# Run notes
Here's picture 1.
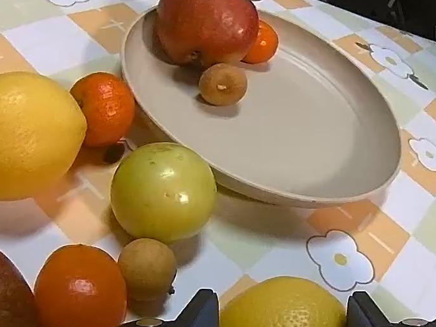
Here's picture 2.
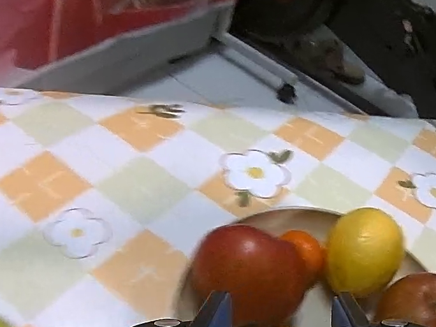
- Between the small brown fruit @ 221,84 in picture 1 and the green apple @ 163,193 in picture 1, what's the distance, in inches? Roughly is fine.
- approximately 4 inches
